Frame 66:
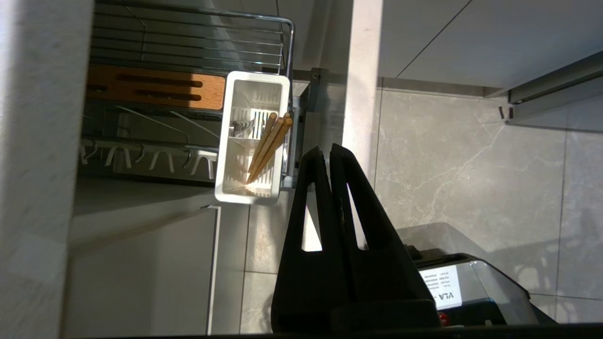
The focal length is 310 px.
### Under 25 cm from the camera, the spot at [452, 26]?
Nope

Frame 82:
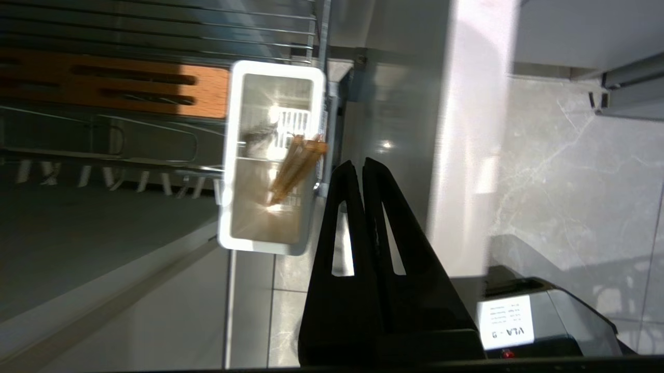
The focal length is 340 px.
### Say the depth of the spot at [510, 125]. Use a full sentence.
The spot at [510, 125] has a depth from the camera of 79.5 cm.

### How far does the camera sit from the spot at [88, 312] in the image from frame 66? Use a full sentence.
The spot at [88, 312] in the image from frame 66 lies at roughly 21.3 cm from the camera.

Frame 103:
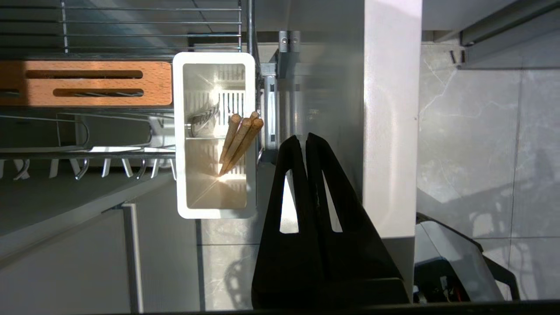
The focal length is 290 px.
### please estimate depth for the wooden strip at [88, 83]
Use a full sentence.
In camera coordinates, the wooden strip at [88, 83] has a depth of 29.8 cm.

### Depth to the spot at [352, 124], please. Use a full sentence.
The z-distance from the camera to the spot at [352, 124] is 11.5 cm.

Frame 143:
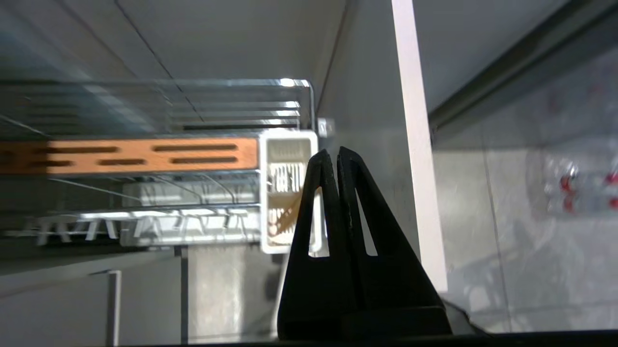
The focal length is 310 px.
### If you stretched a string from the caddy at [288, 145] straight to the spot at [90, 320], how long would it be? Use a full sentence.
Taking depth into account, the caddy at [288, 145] and the spot at [90, 320] are 38.3 cm apart.

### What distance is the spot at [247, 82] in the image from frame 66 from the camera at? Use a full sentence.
Looking through the camera, the spot at [247, 82] in the image from frame 66 is about 39.6 cm away.

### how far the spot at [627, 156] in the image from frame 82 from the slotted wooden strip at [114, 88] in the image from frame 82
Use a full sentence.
A string stretched from the spot at [627, 156] in the image from frame 82 to the slotted wooden strip at [114, 88] in the image from frame 82 would measure 103.9 cm.

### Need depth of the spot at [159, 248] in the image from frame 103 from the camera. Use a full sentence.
From where the picture was taken, the spot at [159, 248] in the image from frame 103 is about 53.1 cm away.

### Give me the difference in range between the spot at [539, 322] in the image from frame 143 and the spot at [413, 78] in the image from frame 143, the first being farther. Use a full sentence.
Measured from the camera, the spot at [539, 322] in the image from frame 143 sits behind the spot at [413, 78] in the image from frame 143 by 78.3 cm.

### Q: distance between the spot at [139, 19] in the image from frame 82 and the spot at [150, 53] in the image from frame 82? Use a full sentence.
distance from the spot at [139, 19] in the image from frame 82 to the spot at [150, 53] in the image from frame 82 is roughly 3.6 cm

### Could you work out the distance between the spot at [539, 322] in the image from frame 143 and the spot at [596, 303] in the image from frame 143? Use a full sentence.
A string stretched from the spot at [539, 322] in the image from frame 143 to the spot at [596, 303] in the image from frame 143 would measure 21.7 cm.

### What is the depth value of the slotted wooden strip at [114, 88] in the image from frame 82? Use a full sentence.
The image puts the slotted wooden strip at [114, 88] in the image from frame 82 at a depth of 31.5 cm.

